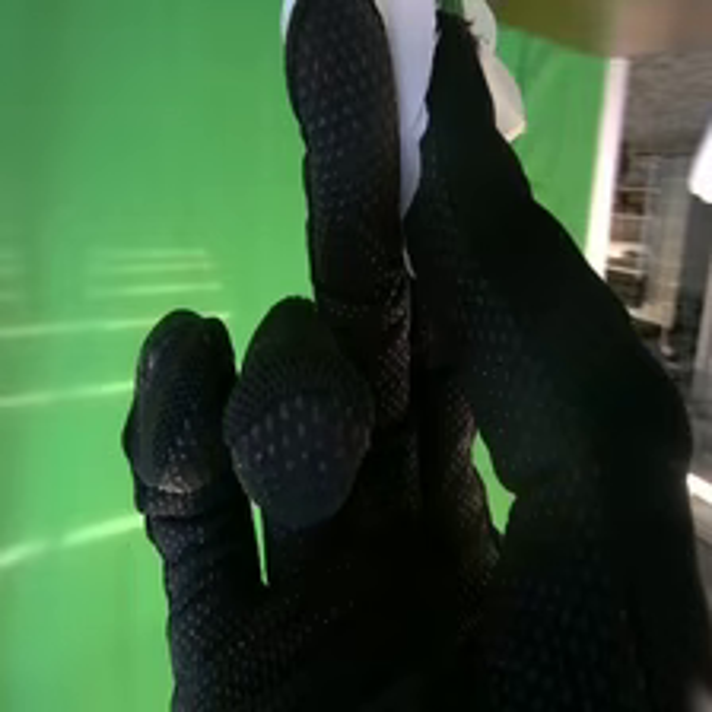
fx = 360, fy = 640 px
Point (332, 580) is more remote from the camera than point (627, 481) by 2.7 cm.
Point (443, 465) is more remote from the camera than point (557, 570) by 4.2 cm.
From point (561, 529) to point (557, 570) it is 0.4 cm.
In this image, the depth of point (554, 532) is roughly 5.9 cm.
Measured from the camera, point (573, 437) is 5.9 cm away.
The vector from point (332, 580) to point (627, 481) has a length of 5.9 cm.
